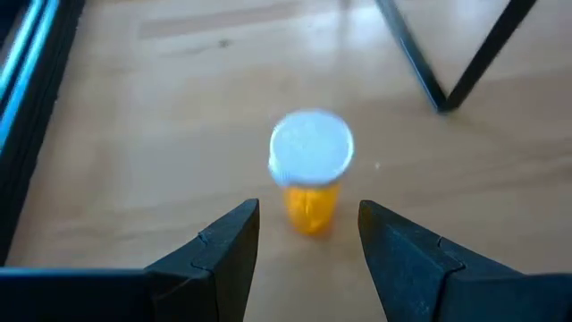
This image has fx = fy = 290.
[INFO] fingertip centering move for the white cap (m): left by 0.002 / up by 0.029
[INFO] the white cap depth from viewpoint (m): 0.097
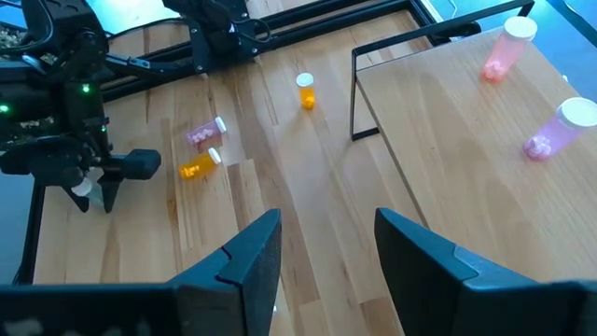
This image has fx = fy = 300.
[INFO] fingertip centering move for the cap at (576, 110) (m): right by 0.196 / up by 0.017
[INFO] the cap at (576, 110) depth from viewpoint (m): 0.227
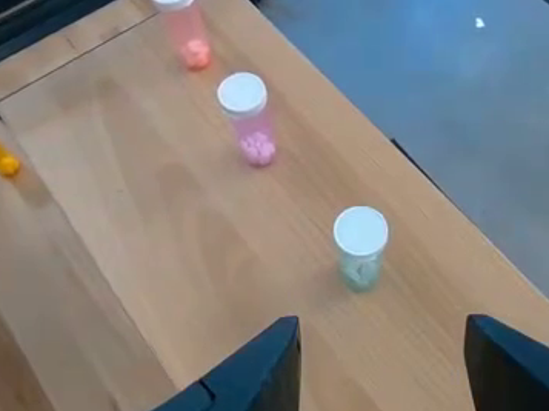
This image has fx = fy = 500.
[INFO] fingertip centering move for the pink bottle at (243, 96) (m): left by 0.066 / up by 0.038
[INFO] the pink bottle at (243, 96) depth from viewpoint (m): 0.272
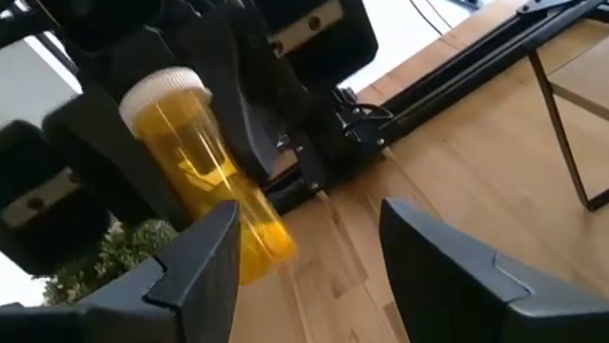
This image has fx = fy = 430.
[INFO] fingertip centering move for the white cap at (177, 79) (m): left by 0.038 / up by 0.030
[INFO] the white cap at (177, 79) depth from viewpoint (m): 0.120
